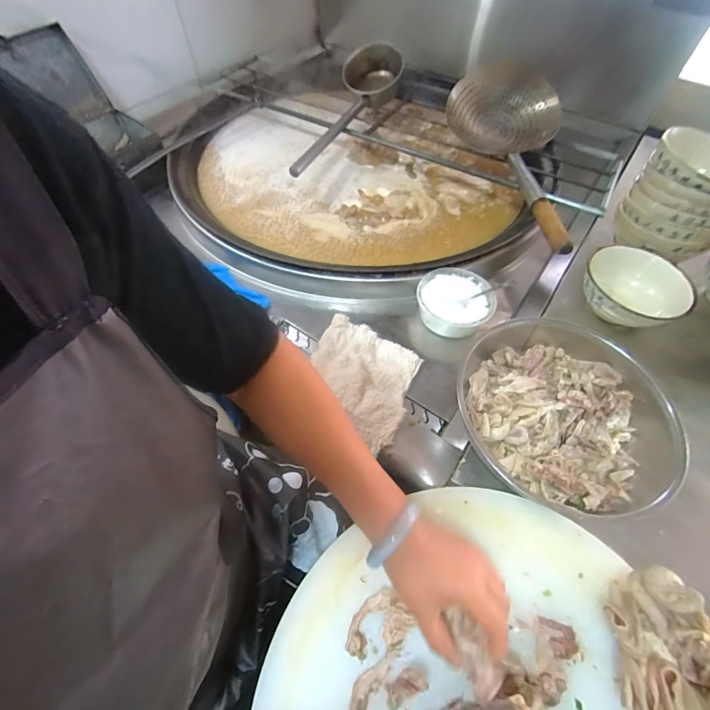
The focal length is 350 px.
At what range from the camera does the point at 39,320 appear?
0.421ft

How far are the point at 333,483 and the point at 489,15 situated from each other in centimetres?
75.4

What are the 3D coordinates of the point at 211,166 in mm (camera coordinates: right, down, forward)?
(-337, -441, 826)

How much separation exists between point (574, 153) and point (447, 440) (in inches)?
22.42

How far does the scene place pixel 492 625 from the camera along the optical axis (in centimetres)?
28.7

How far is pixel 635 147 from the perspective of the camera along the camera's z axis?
0.67m

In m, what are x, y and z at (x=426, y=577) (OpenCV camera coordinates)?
(0.061, 0.190, 0.301)

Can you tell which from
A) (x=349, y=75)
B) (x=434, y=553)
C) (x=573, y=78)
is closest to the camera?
(x=434, y=553)

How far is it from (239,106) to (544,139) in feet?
2.17

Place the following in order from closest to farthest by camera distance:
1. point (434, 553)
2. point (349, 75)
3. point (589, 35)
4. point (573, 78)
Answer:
point (434, 553) → point (589, 35) → point (573, 78) → point (349, 75)

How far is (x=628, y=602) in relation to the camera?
13.27 inches

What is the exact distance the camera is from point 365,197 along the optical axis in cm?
80.1

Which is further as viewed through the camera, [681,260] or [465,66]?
[465,66]

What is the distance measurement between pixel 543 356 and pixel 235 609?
494 mm

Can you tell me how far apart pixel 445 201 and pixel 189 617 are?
79.9cm

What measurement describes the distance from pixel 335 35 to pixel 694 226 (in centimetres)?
80.7

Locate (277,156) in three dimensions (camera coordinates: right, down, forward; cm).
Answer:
(-18.7, -48.0, 85.4)

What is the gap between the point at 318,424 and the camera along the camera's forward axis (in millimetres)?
323

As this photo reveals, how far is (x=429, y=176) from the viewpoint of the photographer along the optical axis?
79.8 cm

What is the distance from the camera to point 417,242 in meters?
0.75

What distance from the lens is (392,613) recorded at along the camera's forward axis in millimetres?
361

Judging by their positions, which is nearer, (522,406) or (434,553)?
(434,553)

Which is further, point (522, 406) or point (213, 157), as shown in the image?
point (213, 157)
